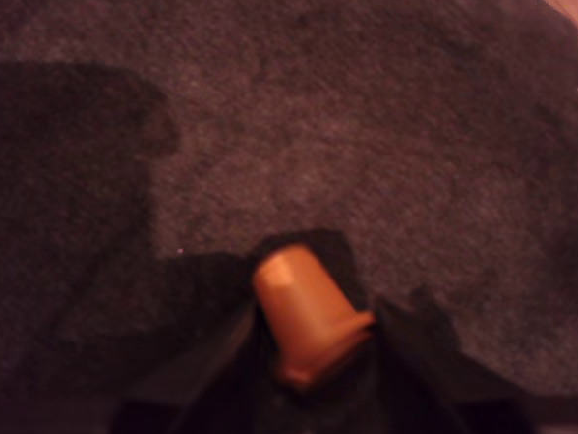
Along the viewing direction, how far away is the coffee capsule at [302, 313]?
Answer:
0.115 meters
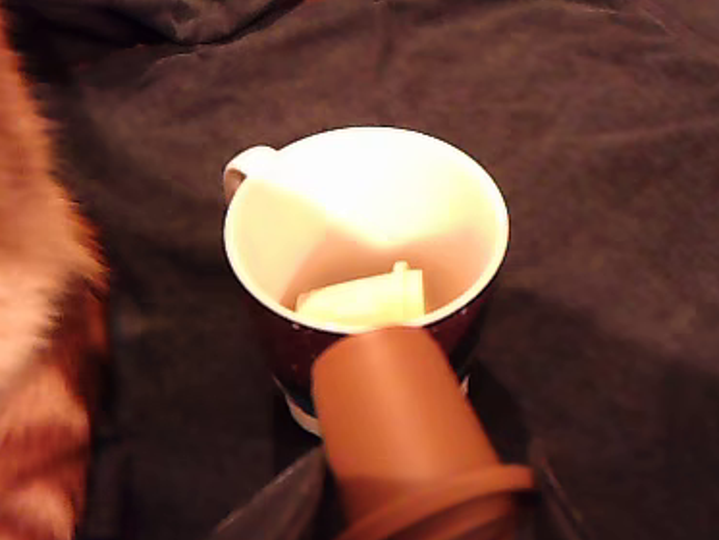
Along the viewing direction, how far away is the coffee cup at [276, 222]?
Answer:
0.270 meters
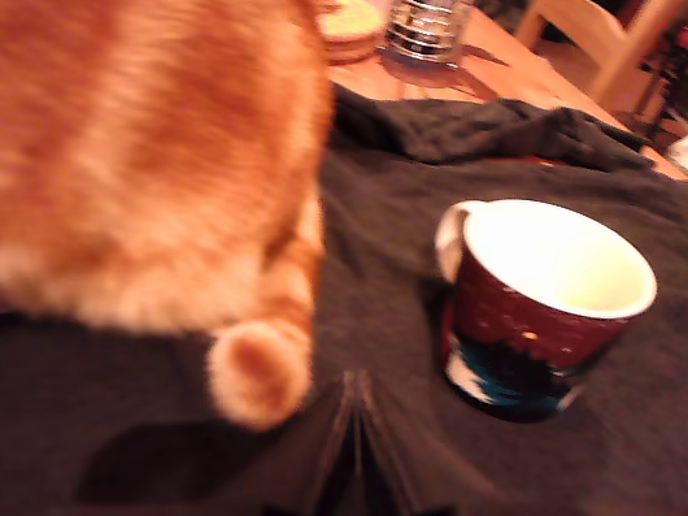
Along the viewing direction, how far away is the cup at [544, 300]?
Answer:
0.234 meters
